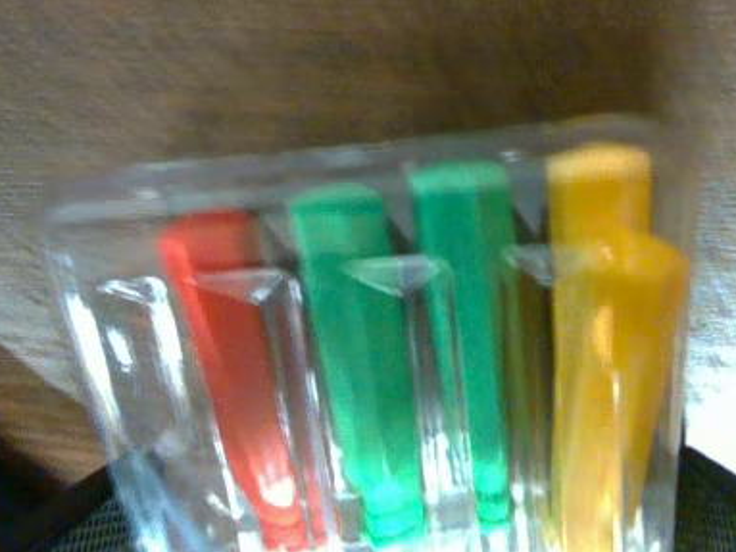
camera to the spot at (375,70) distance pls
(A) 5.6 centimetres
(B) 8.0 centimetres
(B)
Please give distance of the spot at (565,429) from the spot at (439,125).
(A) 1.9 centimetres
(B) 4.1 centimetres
(B)
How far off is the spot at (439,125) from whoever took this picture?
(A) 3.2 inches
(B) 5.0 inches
(A)
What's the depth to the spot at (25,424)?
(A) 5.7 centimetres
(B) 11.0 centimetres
(B)
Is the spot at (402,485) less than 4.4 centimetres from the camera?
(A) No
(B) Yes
(A)
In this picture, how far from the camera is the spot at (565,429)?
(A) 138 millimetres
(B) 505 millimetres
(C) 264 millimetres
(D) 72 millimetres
(D)
